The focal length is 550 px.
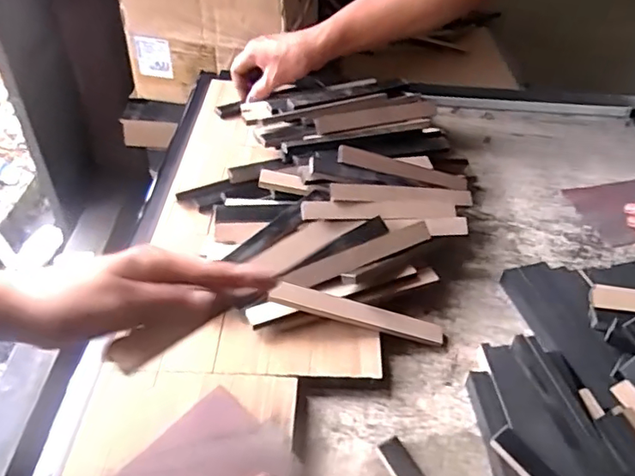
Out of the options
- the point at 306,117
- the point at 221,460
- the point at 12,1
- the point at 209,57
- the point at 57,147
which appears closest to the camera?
the point at 221,460

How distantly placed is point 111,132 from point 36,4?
36.7cm

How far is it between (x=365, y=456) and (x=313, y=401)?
0.224 ft

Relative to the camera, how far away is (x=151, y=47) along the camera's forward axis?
49.07 inches

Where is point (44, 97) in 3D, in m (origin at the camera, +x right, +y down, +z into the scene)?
(-0.760, -0.394, 1.611)

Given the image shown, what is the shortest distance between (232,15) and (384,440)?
3.194 feet

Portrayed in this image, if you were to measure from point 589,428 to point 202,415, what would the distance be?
318 millimetres

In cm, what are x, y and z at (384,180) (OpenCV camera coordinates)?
(7.7, -6.5, 61.7)

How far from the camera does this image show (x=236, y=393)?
480 mm

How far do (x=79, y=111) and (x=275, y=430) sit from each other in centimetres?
144.1

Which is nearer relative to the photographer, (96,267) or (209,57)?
(96,267)

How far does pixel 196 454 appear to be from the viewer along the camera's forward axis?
0.44 metres

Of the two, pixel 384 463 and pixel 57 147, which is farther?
pixel 57 147

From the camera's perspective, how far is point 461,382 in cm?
51.1

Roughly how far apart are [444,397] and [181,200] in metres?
0.37

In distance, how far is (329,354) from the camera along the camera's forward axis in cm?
50.7

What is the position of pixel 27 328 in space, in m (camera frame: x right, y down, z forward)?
(-0.165, 0.052, 0.330)

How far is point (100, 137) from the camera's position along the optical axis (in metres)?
1.66

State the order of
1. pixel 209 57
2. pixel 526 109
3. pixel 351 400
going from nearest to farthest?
pixel 351 400
pixel 526 109
pixel 209 57

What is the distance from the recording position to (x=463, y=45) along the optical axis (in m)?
1.65

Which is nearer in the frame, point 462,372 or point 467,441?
point 467,441

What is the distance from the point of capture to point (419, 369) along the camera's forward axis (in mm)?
521

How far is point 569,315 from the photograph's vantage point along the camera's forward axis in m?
0.55
